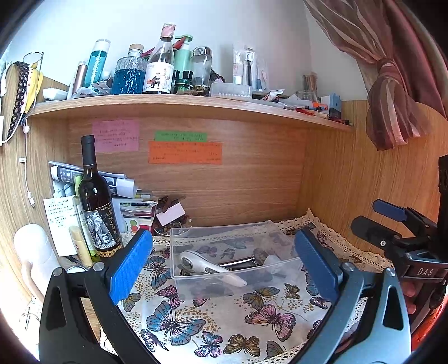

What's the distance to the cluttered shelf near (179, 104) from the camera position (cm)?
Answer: 23.6
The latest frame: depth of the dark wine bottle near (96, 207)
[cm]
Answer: 24.6
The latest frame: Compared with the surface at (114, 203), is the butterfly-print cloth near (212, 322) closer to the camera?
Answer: Yep
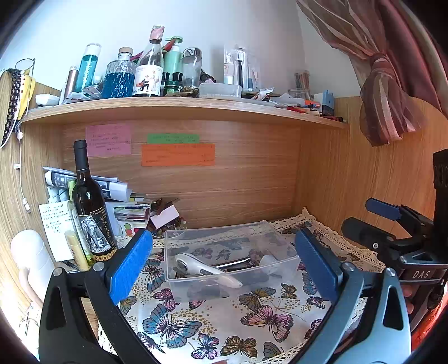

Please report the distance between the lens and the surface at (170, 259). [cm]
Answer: 36.7
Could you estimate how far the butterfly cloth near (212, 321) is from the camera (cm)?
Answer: 21.6
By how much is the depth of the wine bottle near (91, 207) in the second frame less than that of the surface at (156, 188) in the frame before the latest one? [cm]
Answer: 22.2
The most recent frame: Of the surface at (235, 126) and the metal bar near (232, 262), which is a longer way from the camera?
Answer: surface at (235, 126)
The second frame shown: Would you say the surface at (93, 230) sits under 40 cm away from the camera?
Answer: Yep
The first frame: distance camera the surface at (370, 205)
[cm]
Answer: 32.5
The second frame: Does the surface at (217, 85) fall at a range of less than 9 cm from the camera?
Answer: Nope
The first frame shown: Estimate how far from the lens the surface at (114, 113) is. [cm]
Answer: 30.2
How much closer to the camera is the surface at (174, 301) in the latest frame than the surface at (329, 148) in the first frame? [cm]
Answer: 21.6
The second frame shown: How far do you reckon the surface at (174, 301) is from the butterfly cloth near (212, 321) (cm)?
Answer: 8.2
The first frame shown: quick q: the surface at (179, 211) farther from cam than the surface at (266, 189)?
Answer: Nope
